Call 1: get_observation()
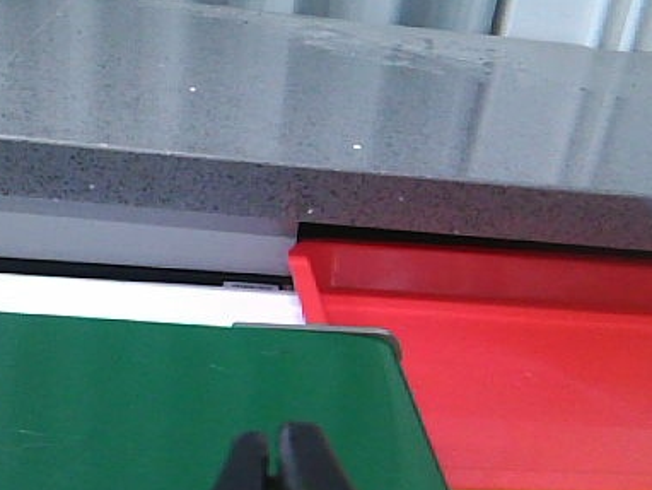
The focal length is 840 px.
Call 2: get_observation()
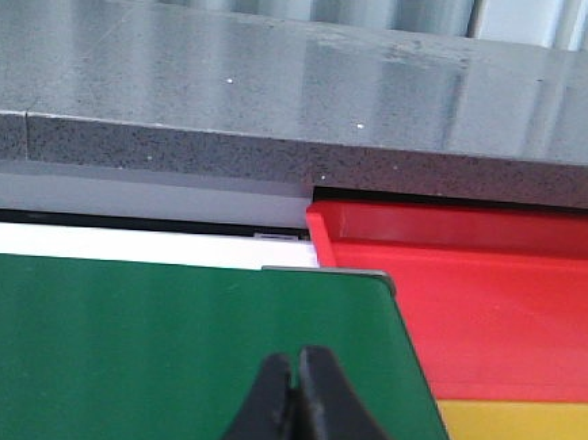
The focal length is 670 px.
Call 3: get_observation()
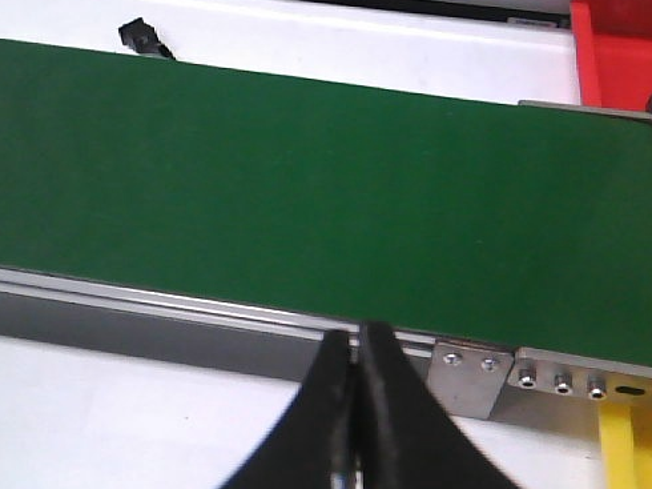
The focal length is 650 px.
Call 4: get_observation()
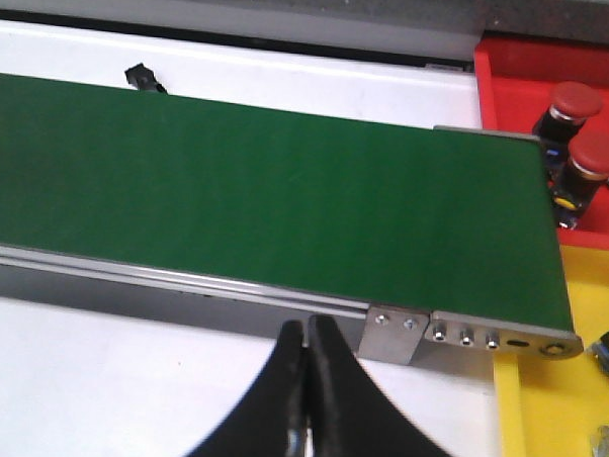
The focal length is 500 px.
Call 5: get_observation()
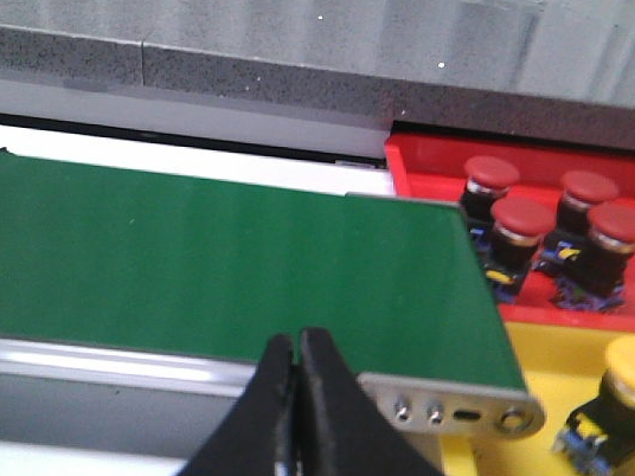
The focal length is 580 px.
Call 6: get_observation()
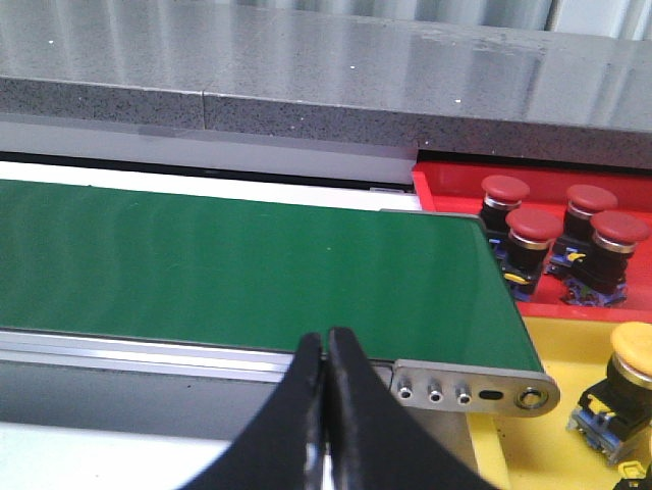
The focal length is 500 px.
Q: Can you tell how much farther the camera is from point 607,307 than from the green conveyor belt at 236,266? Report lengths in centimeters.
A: Looks like 7.7 cm.
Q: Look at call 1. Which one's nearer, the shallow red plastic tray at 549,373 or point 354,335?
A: point 354,335
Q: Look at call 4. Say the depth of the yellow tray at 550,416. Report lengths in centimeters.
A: I'd estimate 30.6 cm.
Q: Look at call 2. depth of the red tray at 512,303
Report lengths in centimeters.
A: 51.3 cm or so.
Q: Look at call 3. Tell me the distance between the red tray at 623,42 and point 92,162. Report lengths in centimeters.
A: 39.5 cm or so.
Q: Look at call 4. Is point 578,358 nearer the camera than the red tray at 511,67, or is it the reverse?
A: Point 578,358 is closest.
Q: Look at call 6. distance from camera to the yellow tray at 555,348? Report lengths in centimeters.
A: The yellow tray at 555,348 sits about 34.7 cm away.
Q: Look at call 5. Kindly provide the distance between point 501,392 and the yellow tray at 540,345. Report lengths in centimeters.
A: approx 12.0 cm
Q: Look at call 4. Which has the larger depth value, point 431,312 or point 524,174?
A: Farther: point 524,174
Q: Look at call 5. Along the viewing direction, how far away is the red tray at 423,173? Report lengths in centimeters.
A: The depth is 55.2 cm.
